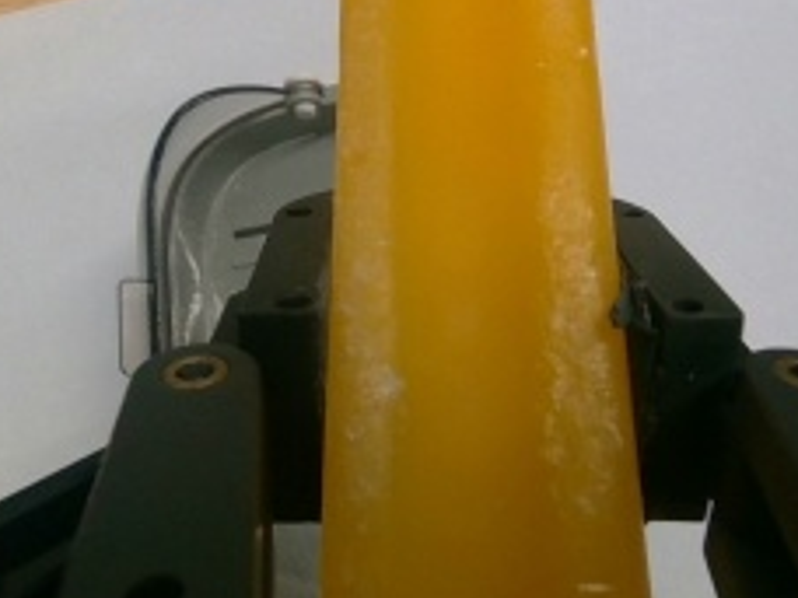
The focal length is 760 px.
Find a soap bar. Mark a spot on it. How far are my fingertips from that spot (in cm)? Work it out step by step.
Where the fingertips would meet: pixel (443, 240), depth ≈ 10.8 cm
Soap bar: pixel (484, 547), depth ≈ 7.4 cm
Forward = object depth - fingertip depth = 7.4 - 10.8 = -3.4 cm
Right of the fingertips ≈ 0.3 cm
Down from the fingertips ≈ 3.1 cm
Straight-line distance = sqrt(forward^2 + right^2 + down^2) = sqrt((-3.4)^2 + 0.3^2 + 3.1^2) = 4.6 cm
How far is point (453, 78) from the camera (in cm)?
9.2
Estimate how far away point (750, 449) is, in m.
0.073
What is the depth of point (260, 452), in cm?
6.5
